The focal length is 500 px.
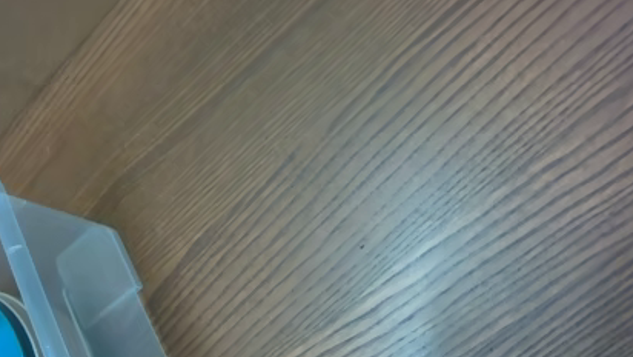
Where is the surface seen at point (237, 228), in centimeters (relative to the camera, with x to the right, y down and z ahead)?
(-6.4, 4.0, 39.7)

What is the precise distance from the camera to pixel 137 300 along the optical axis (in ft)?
1.359

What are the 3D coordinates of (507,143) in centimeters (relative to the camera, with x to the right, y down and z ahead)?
(12.5, -2.2, 34.5)

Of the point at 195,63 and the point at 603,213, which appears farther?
the point at 195,63

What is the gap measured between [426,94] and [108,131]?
0.961 ft

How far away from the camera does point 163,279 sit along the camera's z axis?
1.349 feet

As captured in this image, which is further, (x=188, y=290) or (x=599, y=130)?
(x=188, y=290)

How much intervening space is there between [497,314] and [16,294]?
385mm

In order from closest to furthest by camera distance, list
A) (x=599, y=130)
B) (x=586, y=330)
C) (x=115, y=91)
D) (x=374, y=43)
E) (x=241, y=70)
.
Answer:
(x=586, y=330), (x=599, y=130), (x=374, y=43), (x=241, y=70), (x=115, y=91)

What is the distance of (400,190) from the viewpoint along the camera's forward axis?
361mm

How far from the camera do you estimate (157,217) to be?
425 millimetres

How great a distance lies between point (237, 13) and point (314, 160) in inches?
6.13

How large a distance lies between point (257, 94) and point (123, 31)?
17.1 cm

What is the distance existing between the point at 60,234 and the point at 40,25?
20.8cm

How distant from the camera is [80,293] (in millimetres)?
420

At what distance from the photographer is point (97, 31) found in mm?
493

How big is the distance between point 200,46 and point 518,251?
0.308 meters

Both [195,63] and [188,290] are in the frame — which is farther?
[195,63]

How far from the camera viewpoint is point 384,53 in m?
0.387

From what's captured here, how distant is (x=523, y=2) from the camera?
1.184ft

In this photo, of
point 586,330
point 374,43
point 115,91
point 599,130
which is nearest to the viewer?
point 586,330

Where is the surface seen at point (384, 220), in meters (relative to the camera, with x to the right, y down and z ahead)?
(0.048, 0.030, 0.361)

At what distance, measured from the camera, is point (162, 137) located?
441 mm
